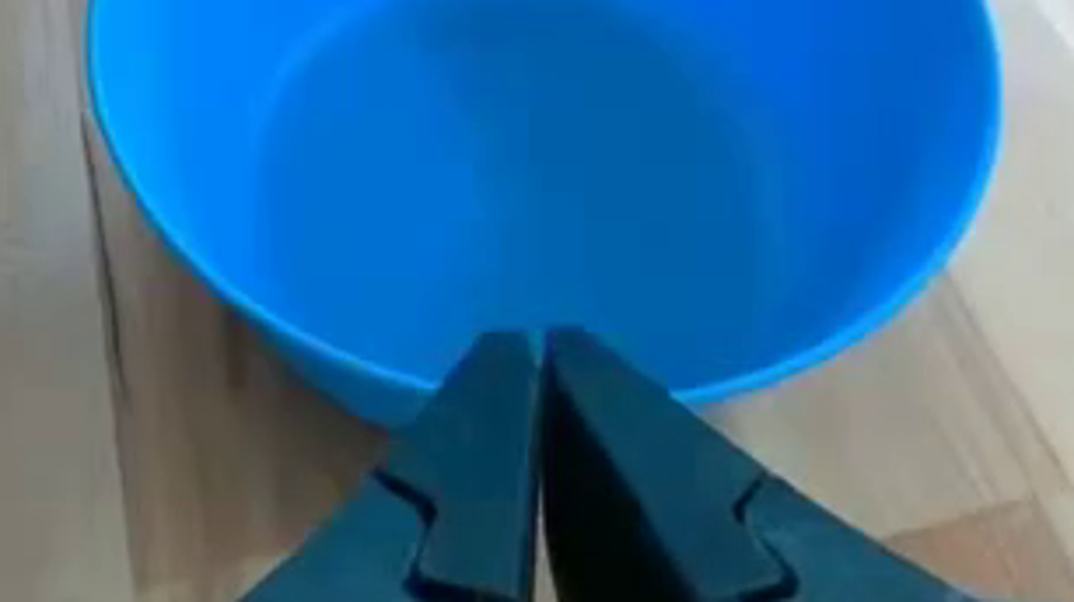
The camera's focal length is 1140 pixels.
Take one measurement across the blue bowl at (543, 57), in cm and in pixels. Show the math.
Actual size: about 11.7 cm
Opposite edges: (95, 97), (992, 36)
Size in pixels = sqrt((992 - 95)^2 + (97 - 36)^2) = 899 px
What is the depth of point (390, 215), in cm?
18.0
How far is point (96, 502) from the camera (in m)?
0.16
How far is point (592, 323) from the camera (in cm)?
17.0
